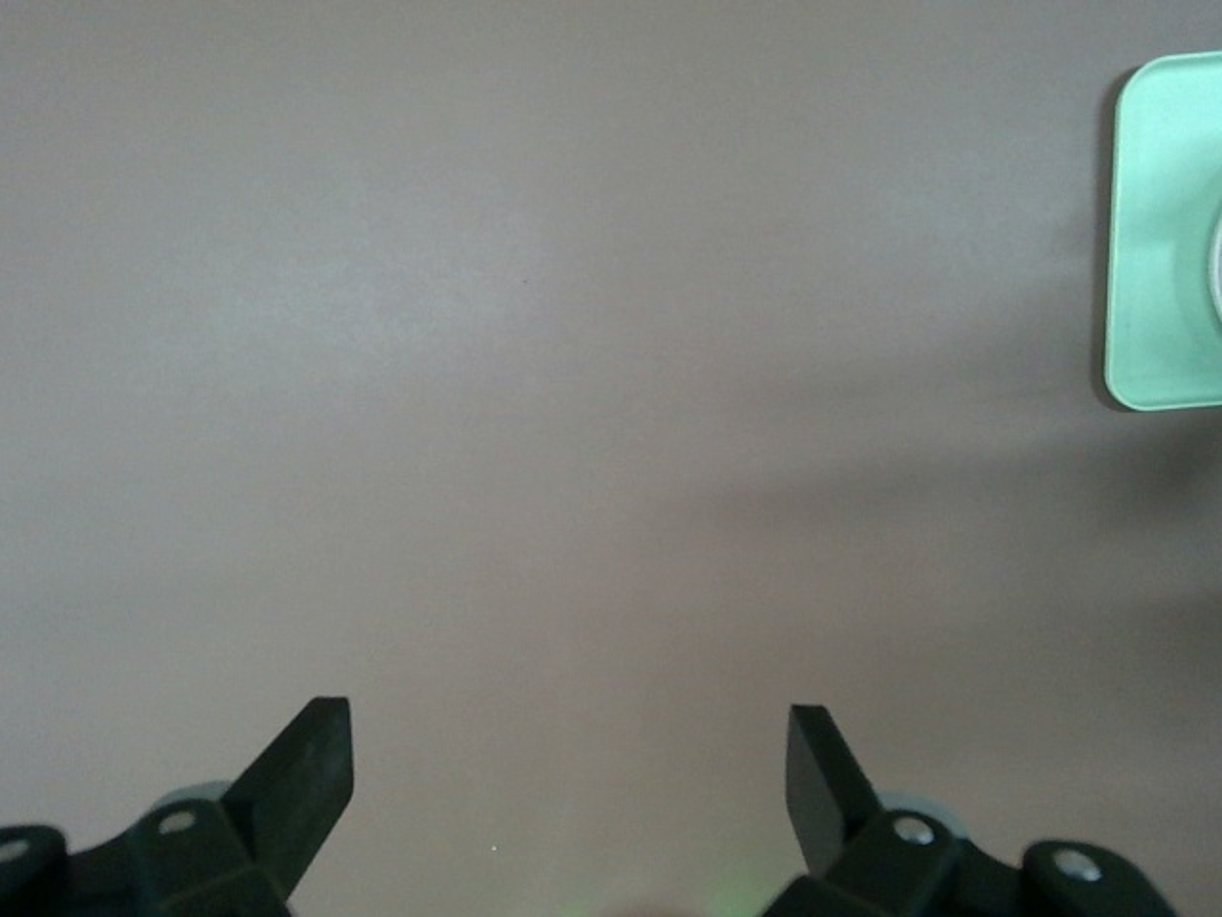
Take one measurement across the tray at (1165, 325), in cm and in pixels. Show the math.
Actual size ≈ 26.6 cm
Opposite edges: (1163, 58), (1163, 407)
Size in the image = 407 − 58 = 349 px
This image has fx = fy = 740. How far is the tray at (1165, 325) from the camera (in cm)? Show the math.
Depth = focal length × actual size ÷ size in the image = 740 × 26.6 ÷ 349 = 56.4 cm
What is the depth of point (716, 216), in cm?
58.1
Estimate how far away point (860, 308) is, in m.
0.593
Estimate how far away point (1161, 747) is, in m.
0.661
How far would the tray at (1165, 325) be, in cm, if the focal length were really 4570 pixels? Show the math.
Depth = focal length × actual size ÷ size in the image = 4570 × 26.6 ÷ 349 = 348.3 cm
